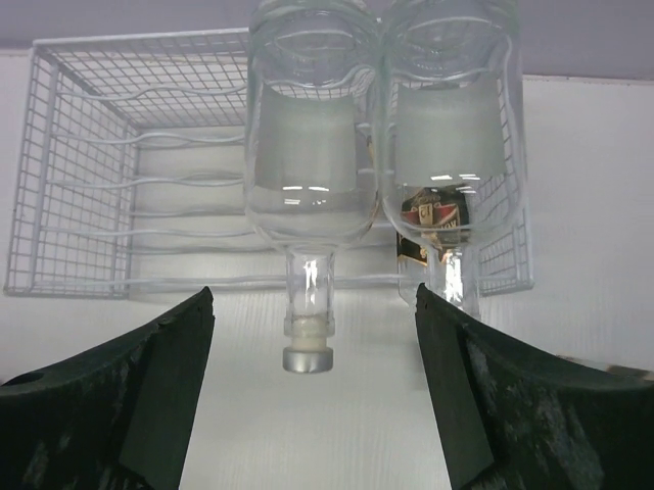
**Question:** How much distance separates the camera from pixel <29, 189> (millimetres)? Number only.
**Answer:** 306

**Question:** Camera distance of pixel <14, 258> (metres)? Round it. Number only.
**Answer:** 0.31

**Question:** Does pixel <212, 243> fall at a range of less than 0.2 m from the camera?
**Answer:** No

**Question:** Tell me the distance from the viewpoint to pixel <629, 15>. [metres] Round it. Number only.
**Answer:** 0.35

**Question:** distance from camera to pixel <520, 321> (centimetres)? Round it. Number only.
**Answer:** 40

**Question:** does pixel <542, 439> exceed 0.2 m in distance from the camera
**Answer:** No

